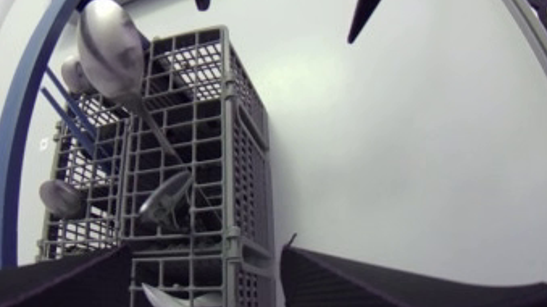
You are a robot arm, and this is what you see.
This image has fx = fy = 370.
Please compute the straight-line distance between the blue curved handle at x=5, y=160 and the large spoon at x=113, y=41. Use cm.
9 cm
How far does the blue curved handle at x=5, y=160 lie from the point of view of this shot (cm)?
12 cm
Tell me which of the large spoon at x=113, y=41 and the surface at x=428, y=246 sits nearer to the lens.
The large spoon at x=113, y=41
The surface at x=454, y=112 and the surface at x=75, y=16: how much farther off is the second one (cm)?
18 cm
